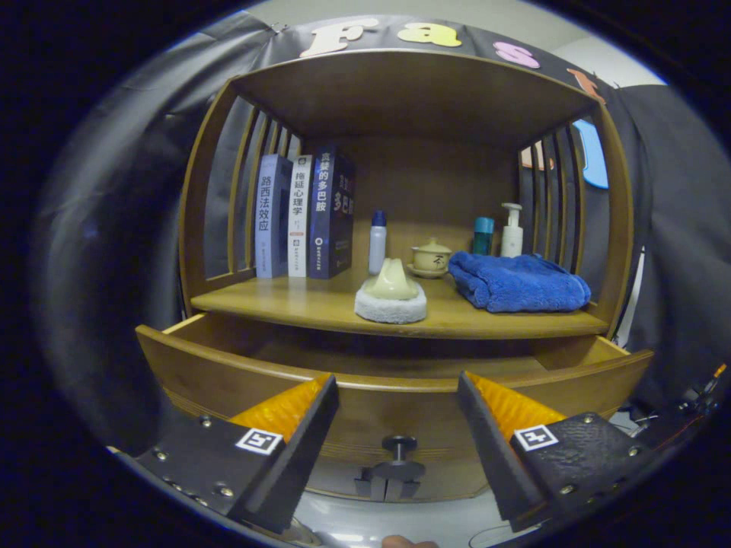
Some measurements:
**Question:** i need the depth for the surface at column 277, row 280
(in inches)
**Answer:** Depth: 15.9 inches.

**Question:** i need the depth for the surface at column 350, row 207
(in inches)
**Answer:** Depth: 20.9 inches.

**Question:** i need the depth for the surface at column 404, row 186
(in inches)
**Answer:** Depth: 21.1 inches.

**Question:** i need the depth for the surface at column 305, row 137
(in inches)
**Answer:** Depth: 20.7 inches.

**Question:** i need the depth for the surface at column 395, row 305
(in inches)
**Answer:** Depth: 9.2 inches.

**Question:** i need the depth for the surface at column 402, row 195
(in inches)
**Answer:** Depth: 21.4 inches.

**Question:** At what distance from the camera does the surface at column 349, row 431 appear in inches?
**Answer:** Approximately 5.7 inches.

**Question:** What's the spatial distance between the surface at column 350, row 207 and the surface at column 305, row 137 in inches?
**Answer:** Best guess: 10.2 inches.

